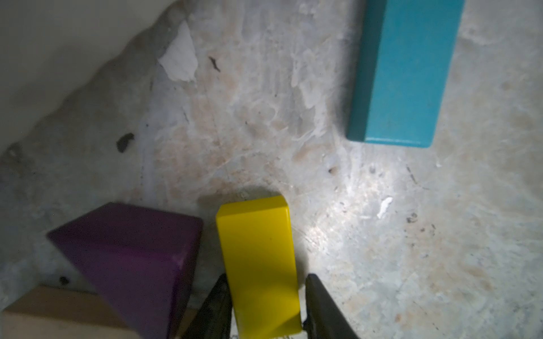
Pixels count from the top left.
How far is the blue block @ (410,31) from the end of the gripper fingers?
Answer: About 113 millimetres
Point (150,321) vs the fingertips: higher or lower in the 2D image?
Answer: Lower
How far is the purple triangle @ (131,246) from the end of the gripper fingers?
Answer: About 62 millimetres
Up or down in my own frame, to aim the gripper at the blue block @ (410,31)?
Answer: Up
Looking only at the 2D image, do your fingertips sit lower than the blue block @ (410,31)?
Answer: Yes
